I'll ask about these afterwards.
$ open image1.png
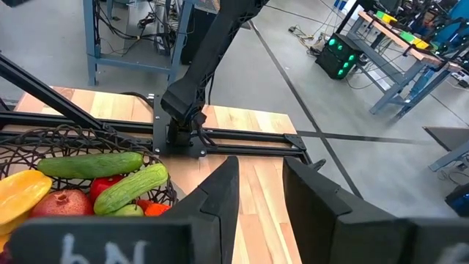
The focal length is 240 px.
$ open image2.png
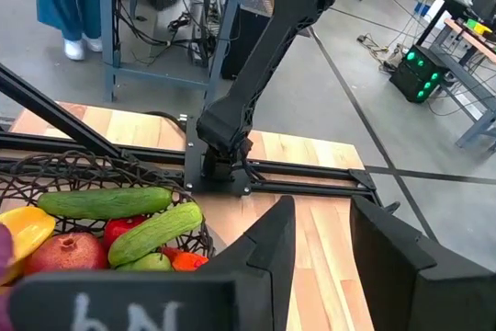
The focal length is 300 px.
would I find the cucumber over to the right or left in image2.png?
Left.

